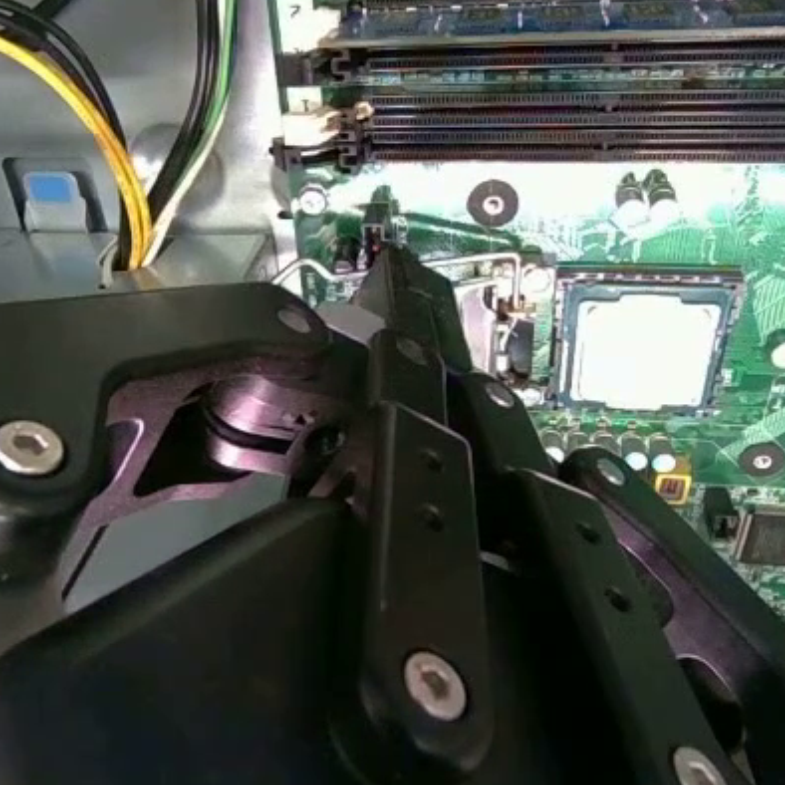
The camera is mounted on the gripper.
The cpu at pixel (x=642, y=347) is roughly 3.9cm across.
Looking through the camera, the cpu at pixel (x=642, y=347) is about 19.6cm away.
